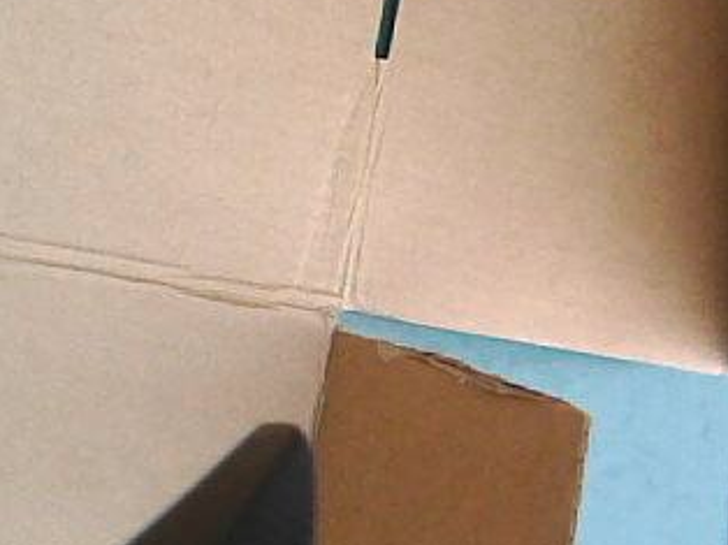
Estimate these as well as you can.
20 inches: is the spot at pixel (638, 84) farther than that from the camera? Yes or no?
No.
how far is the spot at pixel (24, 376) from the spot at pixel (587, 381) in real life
5.5 inches.
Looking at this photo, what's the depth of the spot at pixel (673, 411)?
12.5 inches.
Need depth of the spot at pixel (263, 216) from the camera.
10.6 inches.
